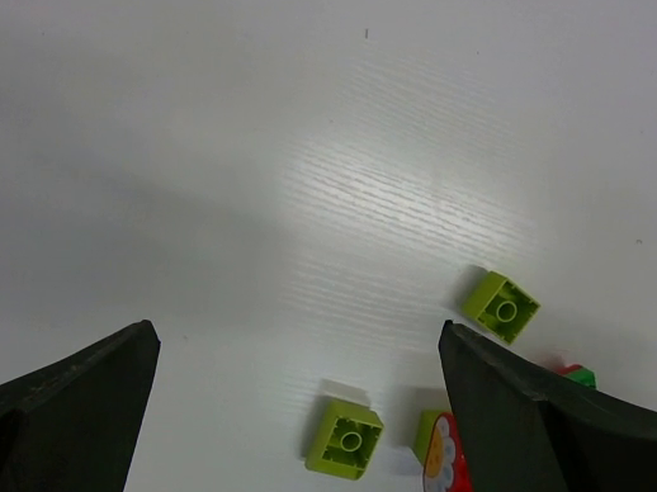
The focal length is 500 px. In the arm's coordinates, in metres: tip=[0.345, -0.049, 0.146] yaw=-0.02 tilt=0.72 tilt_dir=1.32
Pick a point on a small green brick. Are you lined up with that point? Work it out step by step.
Small green brick: at (349, 431)
Spot straight below the gripper: (257, 262)
Gap right in the image ≈ 0.050 m
Gap up in the image ≈ -0.101 m
Image right, in the arm's axes = (cos(yaw), sin(yaw)) = (cos(-0.02), sin(-0.02)) = (1.000, -0.020)
Image up, in the arm's axes = (-sin(yaw), cos(yaw)) = (0.020, 1.000)
Move = gap right · image right + gap up · image up = 0.050 · (1.000, -0.020) + (-0.101) · (0.020, 1.000) = (0.048, -0.102) m
Goal = tip + move = (0.345, -0.049) + (0.048, -0.102) = (0.393, -0.151) m
Distance to move = √(0.048² + (-0.102)²) = 0.113 m
Lined up (within 0.02 m)? 0.113 ≥ 0.02, so no
